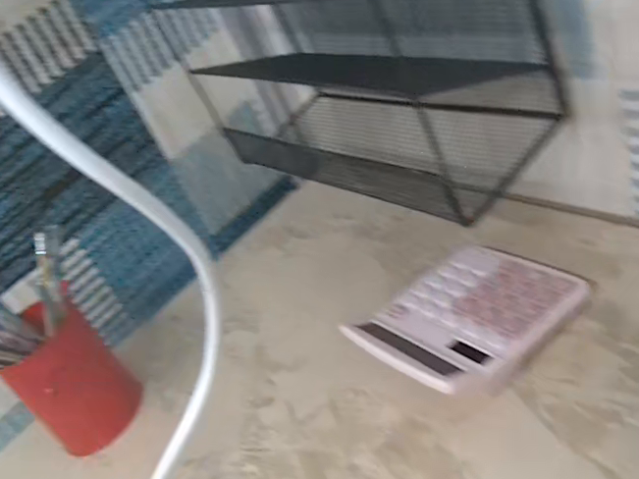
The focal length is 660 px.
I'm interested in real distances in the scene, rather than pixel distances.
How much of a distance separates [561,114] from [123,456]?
45.2 centimetres

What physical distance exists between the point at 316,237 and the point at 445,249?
0.161m

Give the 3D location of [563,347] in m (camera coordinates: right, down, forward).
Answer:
(0.166, 0.071, 0.471)

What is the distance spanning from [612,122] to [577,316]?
140 mm

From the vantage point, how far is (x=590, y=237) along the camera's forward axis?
0.547m

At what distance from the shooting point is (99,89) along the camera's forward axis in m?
0.734

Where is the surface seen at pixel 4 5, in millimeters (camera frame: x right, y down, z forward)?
(-321, -219, 661)

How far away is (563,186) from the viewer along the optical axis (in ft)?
1.938

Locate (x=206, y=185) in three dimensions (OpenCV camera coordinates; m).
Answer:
(-0.146, -0.062, 0.832)

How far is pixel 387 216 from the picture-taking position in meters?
0.695

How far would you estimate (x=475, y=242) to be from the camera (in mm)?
599

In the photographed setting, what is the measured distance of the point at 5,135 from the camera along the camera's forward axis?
683mm

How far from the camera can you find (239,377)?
59.5 cm

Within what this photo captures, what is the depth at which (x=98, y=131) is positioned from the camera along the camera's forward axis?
0.740 m

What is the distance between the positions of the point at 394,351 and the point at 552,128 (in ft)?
0.656

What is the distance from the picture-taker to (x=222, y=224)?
2.813 feet
